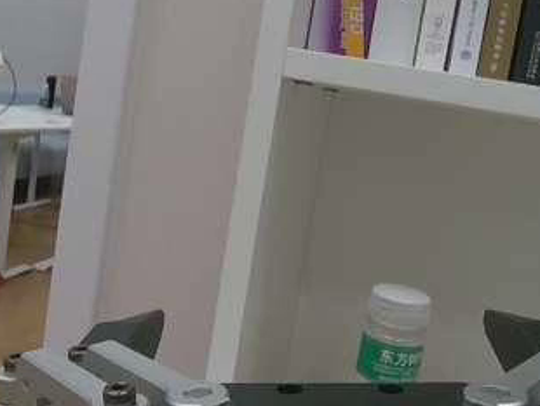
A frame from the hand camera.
> The white-capped bottle at 392,333 is how far from the camera? (Unit: cm)
43.2 cm.
> The point at 286,276 is how far from the camera? (Unit: cm)
57.7 cm.
> The point at 215,135 is how far from the camera? (Unit: cm)
67.8 cm.
> The point at 18,68 is how far from the camera? (Unit: cm)
486.7 cm.
